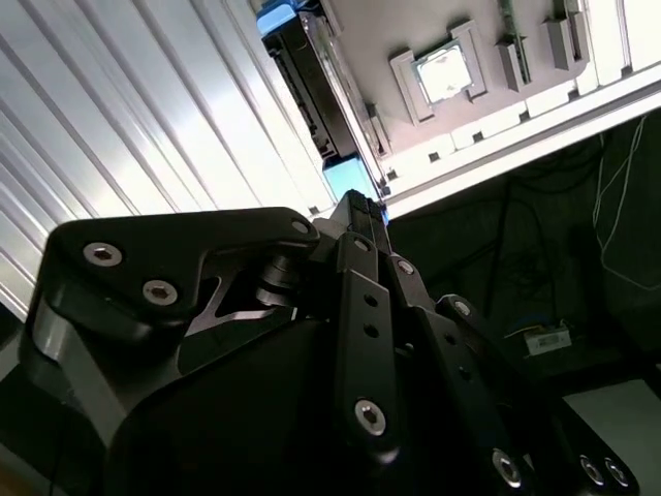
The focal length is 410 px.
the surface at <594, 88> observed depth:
0.326m
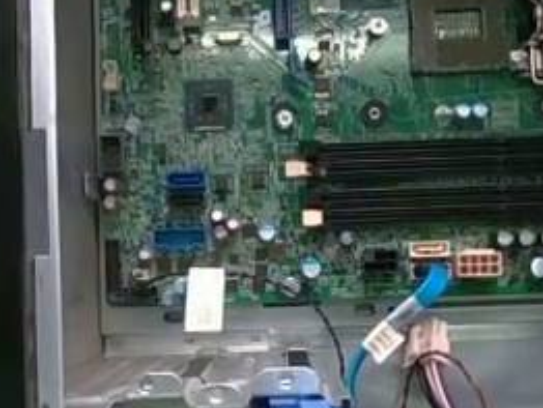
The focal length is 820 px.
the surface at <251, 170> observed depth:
0.354m
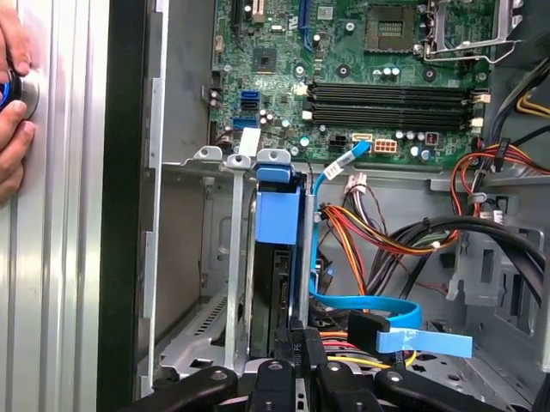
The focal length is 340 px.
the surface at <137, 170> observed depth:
0.166m
